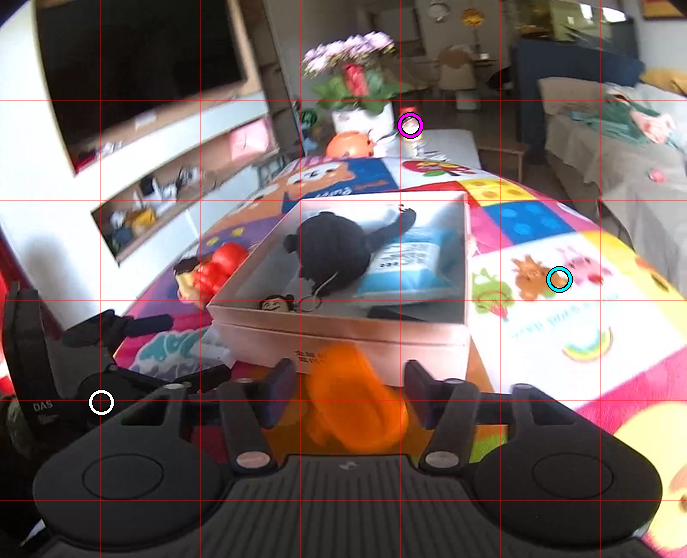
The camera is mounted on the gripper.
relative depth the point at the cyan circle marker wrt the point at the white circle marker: 4.2 inches
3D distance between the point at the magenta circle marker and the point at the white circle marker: 51.6 inches
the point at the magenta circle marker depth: 45.6 inches
